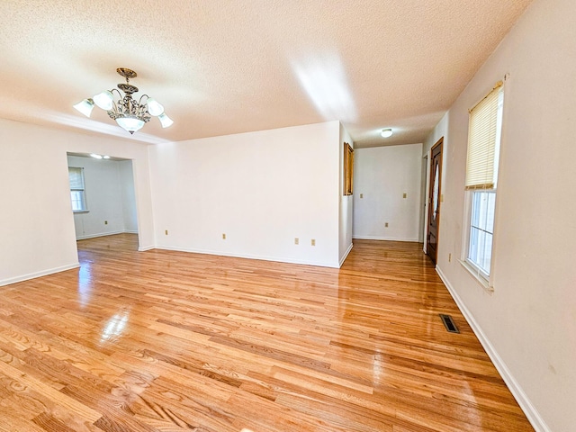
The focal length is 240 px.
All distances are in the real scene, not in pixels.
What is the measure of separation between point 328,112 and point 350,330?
2690mm

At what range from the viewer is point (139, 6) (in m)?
1.40

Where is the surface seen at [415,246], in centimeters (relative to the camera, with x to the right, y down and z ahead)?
(288, 68, 540)

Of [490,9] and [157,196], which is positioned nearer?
[490,9]

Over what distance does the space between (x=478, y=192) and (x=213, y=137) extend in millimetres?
4225

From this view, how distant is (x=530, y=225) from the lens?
4.47 ft

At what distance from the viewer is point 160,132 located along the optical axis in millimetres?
4277

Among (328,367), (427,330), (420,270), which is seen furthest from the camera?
(420,270)

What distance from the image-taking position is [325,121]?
145 inches

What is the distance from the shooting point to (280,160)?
416cm

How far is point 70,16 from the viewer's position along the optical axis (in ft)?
4.82

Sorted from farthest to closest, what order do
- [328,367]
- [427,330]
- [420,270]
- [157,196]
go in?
[157,196] → [420,270] → [427,330] → [328,367]

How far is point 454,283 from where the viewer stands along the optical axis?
2.77 m

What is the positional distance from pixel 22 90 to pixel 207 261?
10.4 feet

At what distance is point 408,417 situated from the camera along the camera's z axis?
1.33 meters

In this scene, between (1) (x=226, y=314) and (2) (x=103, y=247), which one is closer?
(1) (x=226, y=314)

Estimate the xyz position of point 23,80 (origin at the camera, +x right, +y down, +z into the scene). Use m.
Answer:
(-2.52, -1.29, 2.28)

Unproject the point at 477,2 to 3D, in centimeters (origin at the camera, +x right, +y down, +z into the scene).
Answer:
(111, -125, 140)

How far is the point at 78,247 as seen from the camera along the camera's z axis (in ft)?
18.4

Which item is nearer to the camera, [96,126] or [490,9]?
[490,9]

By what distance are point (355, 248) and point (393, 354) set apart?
343cm

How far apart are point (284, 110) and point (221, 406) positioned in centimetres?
310

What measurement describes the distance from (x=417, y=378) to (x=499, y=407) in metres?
0.42
